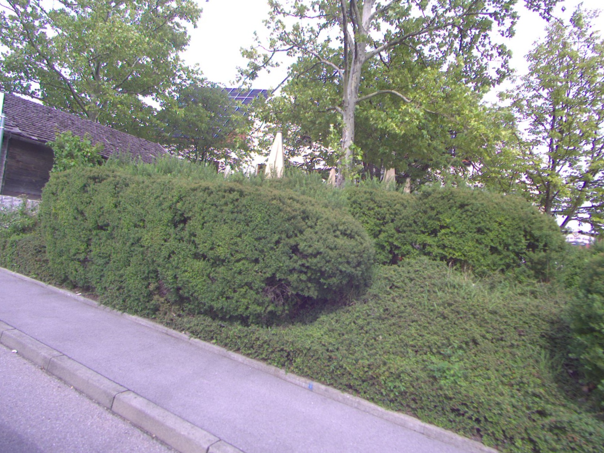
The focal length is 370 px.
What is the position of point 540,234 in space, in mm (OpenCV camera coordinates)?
(2765, 91, 4146)

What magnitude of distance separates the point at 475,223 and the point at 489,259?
1.50 ft

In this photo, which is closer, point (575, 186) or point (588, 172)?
point (575, 186)

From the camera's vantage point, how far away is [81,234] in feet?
17.6

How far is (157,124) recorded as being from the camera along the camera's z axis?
1732 centimetres

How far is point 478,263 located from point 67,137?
916 cm

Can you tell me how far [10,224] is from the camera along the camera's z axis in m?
7.21

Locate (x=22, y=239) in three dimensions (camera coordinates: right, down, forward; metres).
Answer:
(-4.80, 0.22, 6.74)

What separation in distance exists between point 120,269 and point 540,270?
17.0 feet

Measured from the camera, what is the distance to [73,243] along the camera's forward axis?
5.45m

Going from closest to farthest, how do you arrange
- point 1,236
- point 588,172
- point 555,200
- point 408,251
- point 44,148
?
point 408,251, point 1,236, point 44,148, point 588,172, point 555,200

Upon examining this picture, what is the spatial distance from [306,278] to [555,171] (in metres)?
11.5

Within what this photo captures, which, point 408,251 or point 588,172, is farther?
point 588,172

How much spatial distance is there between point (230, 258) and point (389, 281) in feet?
5.82

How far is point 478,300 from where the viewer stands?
3.58 m

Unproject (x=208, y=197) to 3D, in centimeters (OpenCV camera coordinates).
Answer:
(-102, -30, 415)

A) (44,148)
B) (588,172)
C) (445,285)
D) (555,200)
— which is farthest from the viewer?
(555,200)

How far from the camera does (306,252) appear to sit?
3.49 metres

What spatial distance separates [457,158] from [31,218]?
880 centimetres

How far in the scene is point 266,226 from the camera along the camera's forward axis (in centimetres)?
362

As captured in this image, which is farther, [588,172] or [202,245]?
[588,172]

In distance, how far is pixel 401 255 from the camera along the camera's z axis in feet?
16.7

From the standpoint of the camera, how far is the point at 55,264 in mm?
5739
